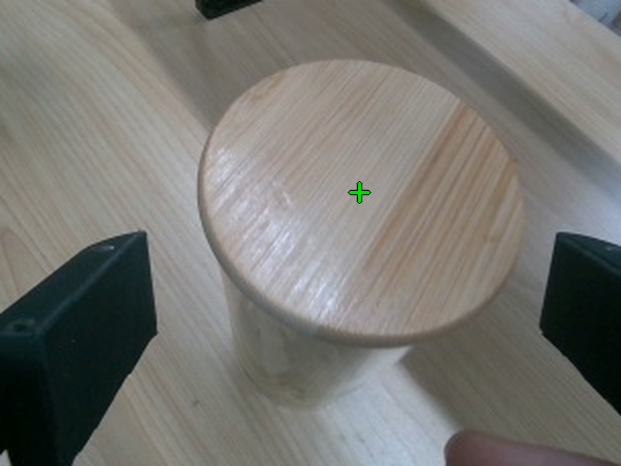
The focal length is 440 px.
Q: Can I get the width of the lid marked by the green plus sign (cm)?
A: Roughly 7.3 cm
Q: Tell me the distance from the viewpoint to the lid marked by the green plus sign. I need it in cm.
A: Roughly 10.0 cm
